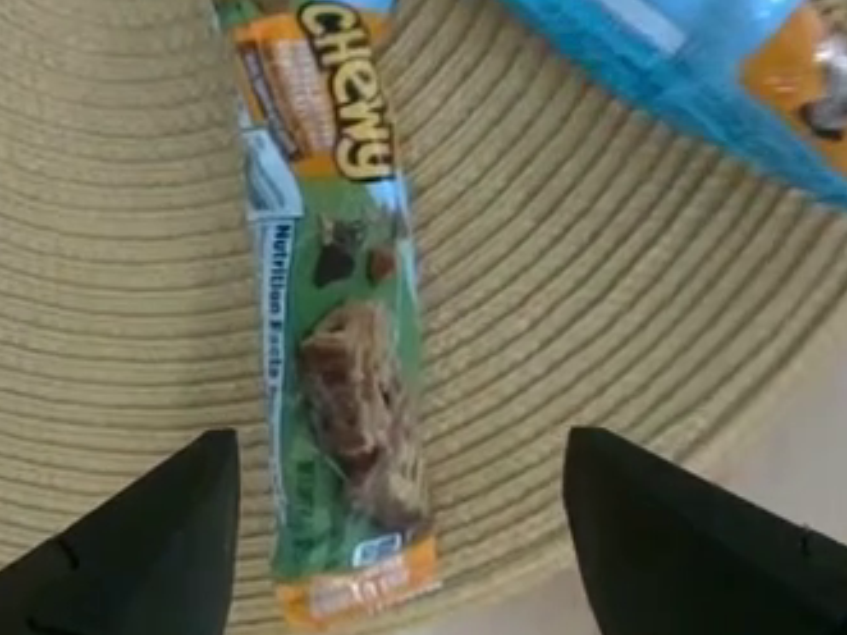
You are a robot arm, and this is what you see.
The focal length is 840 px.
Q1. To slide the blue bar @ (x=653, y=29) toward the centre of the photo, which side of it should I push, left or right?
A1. right

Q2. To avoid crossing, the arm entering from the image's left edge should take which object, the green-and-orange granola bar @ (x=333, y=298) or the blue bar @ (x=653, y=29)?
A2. the green-and-orange granola bar

